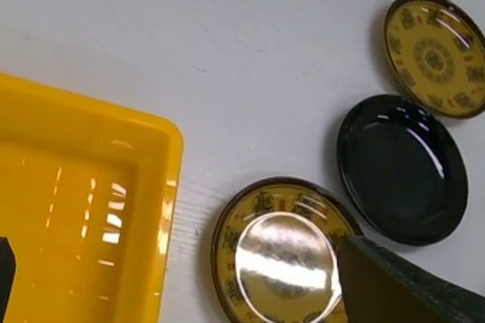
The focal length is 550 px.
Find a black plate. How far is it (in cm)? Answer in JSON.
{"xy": [402, 168], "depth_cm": 53.1}
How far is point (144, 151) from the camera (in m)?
0.414
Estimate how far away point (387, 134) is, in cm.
53.6
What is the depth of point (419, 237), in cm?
50.0
